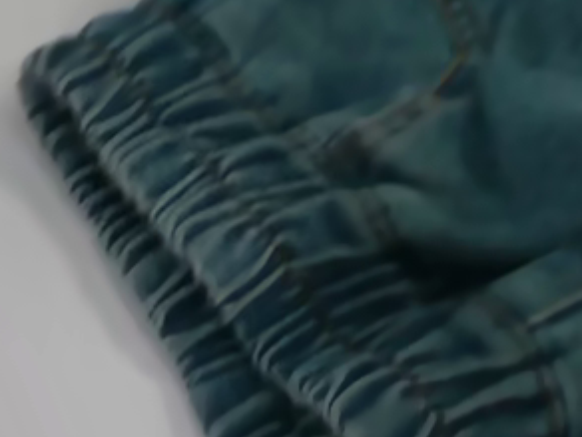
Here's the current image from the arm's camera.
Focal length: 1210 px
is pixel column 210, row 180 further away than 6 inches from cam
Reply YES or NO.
YES
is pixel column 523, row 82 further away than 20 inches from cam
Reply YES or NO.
NO
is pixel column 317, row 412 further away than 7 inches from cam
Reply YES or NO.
YES
